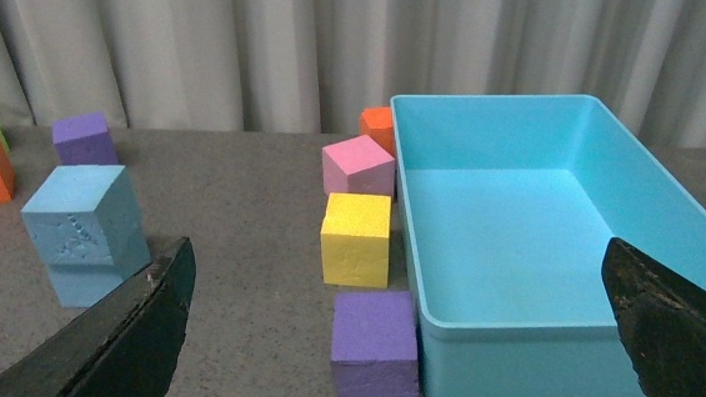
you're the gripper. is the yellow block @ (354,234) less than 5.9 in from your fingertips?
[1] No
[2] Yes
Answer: 1
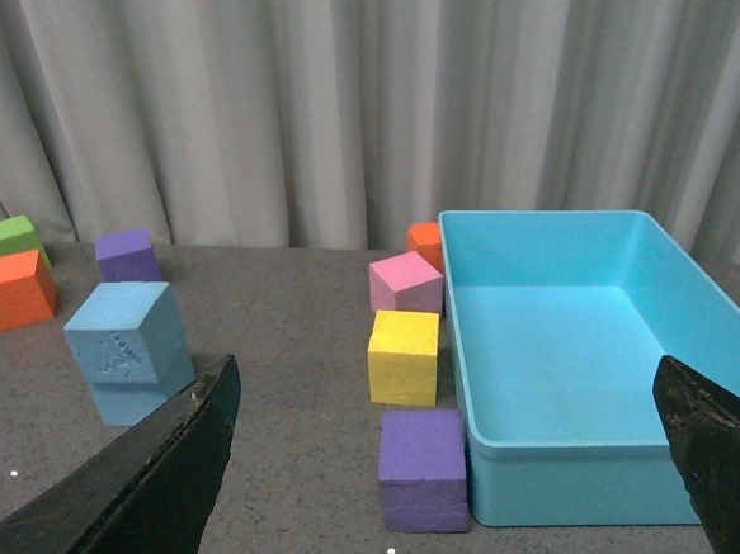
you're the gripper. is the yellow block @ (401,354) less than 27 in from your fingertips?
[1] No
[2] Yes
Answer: 2
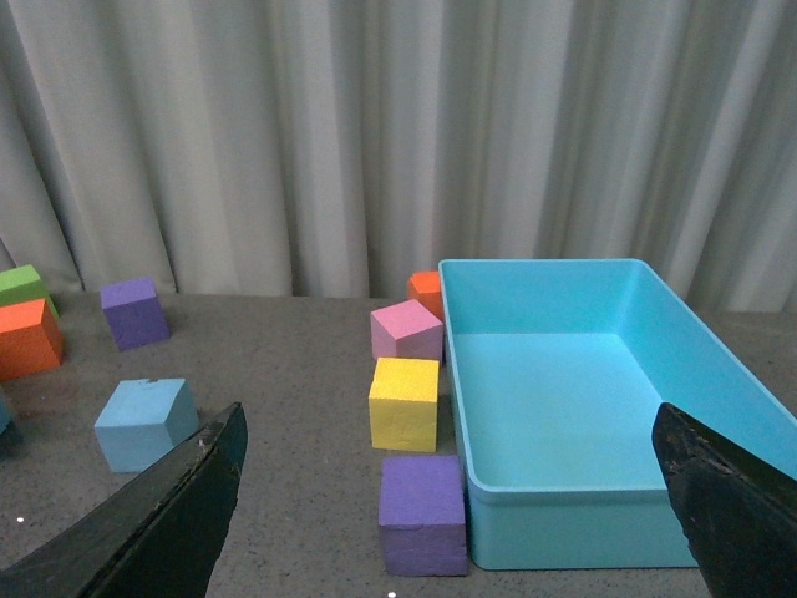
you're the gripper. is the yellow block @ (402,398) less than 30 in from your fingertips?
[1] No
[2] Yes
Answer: 2
